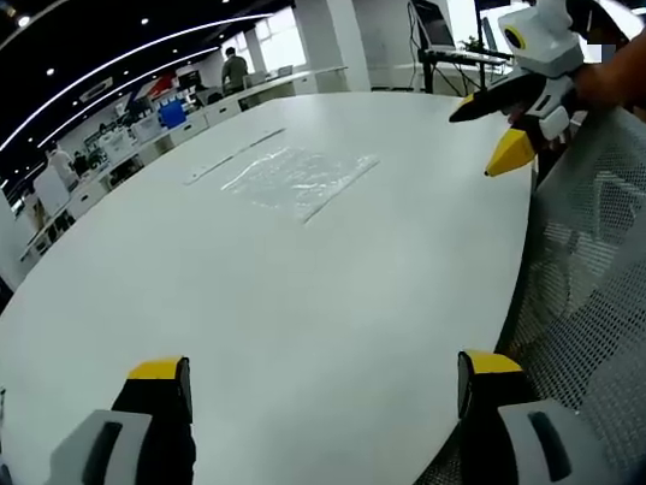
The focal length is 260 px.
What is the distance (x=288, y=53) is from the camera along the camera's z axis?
4838mm

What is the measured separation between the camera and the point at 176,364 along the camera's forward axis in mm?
83

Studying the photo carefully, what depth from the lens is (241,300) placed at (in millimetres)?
226

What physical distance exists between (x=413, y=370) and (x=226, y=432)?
5.44 inches

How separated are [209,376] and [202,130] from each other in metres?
2.539

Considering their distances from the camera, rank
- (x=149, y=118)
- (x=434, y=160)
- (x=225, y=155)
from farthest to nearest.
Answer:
(x=149, y=118) > (x=225, y=155) > (x=434, y=160)

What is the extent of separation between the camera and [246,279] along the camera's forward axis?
246 millimetres

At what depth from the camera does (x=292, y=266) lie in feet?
0.805

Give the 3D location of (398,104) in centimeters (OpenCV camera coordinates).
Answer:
(22.2, -40.4, 64.3)

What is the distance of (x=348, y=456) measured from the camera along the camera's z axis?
11.3 centimetres

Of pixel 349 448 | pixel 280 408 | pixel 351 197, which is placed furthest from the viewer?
pixel 351 197

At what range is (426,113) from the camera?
534 millimetres

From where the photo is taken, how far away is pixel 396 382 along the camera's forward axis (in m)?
0.144

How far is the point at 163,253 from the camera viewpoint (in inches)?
12.60

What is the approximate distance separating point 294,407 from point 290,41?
6.588m

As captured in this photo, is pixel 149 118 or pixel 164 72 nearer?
pixel 149 118

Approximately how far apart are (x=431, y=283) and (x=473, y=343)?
0.209 ft

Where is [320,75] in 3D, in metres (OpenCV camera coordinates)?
(-0.036, -2.661, 3.430)

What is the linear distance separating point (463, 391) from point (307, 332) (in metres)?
0.132

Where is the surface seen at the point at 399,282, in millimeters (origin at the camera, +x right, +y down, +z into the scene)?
(64, 33, 204)

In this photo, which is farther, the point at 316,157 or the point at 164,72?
the point at 164,72

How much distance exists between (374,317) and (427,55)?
951 millimetres
